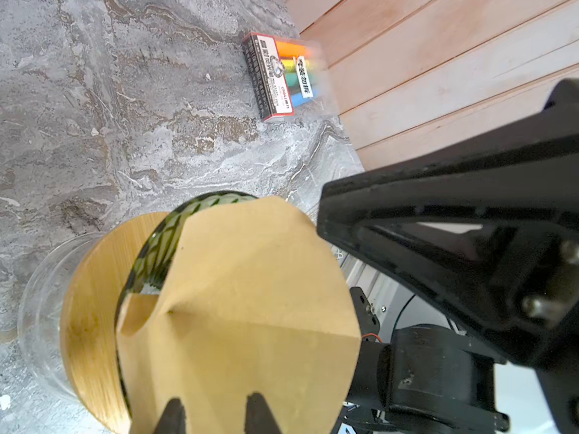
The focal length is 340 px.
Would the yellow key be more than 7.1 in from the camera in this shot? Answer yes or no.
not in frame

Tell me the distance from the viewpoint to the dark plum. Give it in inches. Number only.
not found

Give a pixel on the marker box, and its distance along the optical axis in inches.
(280, 76), 16.1 in

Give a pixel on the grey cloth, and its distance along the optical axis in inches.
not visible

